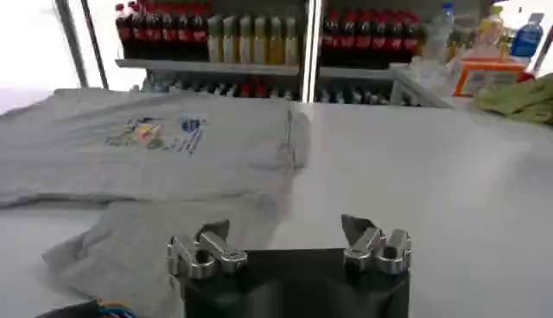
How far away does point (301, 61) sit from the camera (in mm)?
1243

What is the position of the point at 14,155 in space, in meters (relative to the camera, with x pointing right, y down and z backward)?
(-0.364, -0.013, -0.389)

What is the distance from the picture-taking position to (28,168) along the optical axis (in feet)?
1.185

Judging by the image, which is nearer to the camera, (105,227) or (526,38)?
(105,227)

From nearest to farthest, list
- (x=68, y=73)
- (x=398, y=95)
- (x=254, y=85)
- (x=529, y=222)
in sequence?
1. (x=529, y=222)
2. (x=398, y=95)
3. (x=254, y=85)
4. (x=68, y=73)

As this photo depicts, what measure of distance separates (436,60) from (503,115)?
0.377 metres

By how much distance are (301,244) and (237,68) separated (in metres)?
1.200

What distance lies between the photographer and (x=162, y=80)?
4.651 ft

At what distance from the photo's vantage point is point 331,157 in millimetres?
434

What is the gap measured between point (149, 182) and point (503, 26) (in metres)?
1.144

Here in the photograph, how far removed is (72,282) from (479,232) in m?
0.399

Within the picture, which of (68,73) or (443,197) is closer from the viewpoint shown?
(443,197)

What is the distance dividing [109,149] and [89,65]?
2.066 metres

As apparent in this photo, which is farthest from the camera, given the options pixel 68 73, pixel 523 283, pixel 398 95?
pixel 68 73

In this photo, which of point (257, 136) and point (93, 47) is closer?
point (257, 136)

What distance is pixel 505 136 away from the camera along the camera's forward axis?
541 mm

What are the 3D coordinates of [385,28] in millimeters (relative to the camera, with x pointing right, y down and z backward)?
(466, -596, -1249)

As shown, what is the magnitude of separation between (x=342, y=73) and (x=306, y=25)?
10.64 inches

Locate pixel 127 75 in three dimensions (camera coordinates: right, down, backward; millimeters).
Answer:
(-814, -476, -1519)

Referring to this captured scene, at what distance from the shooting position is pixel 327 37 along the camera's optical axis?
1267mm

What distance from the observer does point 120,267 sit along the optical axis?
0.810ft

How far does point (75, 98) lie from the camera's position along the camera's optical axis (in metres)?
0.584

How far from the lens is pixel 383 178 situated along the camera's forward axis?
394 millimetres
